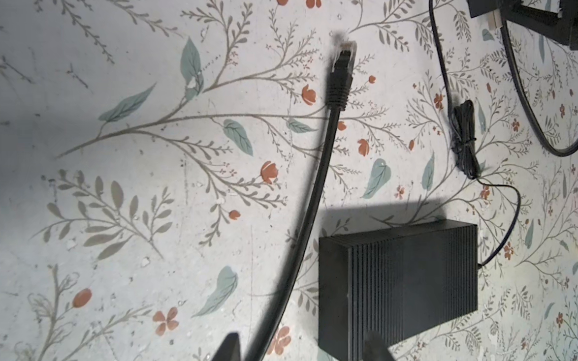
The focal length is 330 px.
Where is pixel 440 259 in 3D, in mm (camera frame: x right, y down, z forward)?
(111, 54, 242)

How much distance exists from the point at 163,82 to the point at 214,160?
4.4cm

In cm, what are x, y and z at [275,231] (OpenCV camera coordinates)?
(-0.8, 2.8, 19.9)

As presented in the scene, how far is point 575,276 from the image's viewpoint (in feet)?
1.45

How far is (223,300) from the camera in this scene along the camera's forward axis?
0.602 ft

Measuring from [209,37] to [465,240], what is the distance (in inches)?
8.97

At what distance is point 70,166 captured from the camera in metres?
0.14

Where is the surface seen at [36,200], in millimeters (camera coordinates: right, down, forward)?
(-103, 7, 140)

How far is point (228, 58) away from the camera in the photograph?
0.18 meters

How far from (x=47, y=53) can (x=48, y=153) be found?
0.04m

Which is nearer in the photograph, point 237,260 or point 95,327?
point 95,327

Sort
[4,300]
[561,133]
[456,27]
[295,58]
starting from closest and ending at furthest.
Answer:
[4,300], [295,58], [456,27], [561,133]

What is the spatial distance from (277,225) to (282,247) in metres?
0.01

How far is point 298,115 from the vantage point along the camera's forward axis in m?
0.20

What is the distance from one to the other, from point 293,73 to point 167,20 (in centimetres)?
7.5

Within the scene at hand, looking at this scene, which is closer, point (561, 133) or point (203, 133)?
point (203, 133)

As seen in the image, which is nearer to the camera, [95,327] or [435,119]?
[95,327]

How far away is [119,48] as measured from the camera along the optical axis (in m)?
0.15

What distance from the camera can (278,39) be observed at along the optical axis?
0.20 m

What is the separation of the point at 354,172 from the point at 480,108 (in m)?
0.17

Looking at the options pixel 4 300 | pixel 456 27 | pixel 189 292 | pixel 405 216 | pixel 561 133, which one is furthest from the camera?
pixel 561 133

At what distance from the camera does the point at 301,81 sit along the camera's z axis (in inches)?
8.07

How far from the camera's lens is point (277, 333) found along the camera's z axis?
0.666 feet
